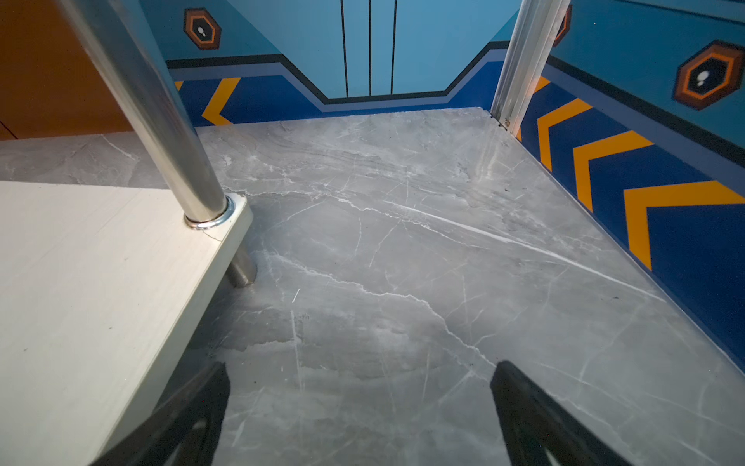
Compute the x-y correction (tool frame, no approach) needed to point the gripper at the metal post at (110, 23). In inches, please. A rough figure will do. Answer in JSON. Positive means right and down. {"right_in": -4, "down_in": -4}
